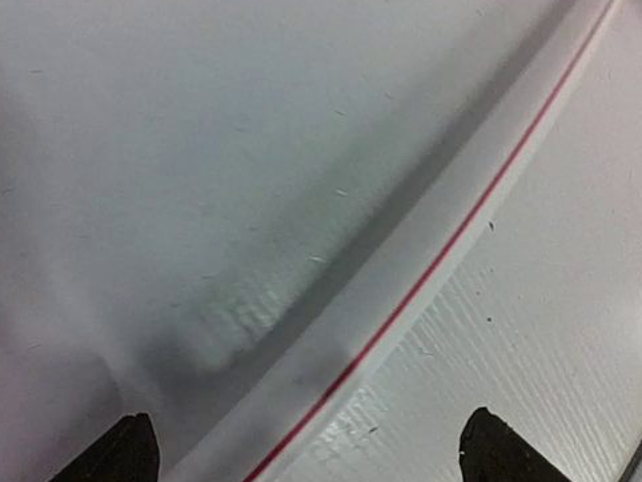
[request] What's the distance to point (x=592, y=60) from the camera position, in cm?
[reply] It's roughly 23.6 centimeters from the lens.
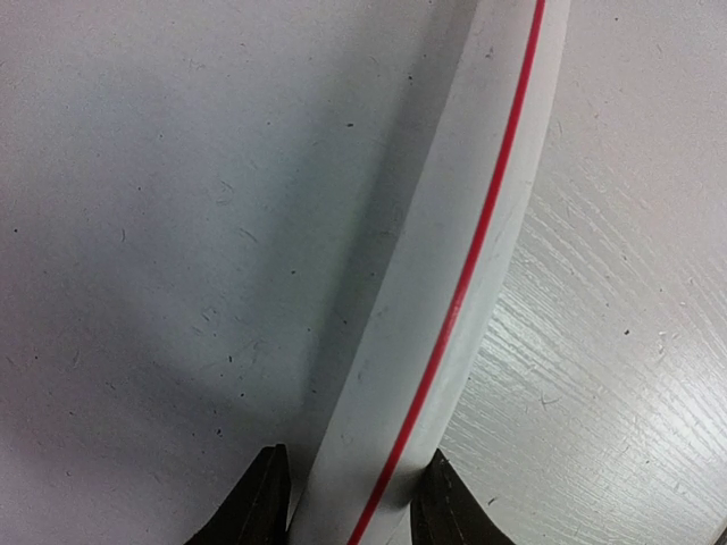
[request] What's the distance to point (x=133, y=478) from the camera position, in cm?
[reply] It's roughly 9.1 centimeters from the lens.
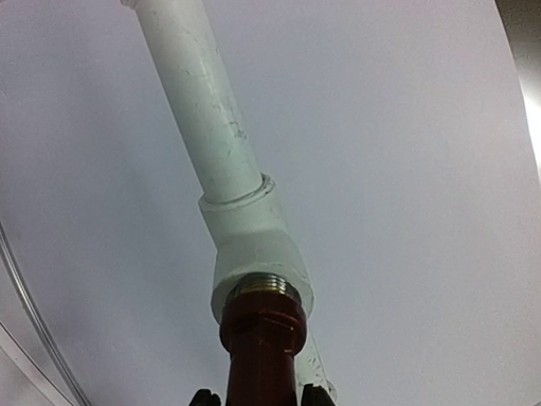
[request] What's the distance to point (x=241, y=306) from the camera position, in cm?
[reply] It's roughly 10.6 centimeters from the lens.
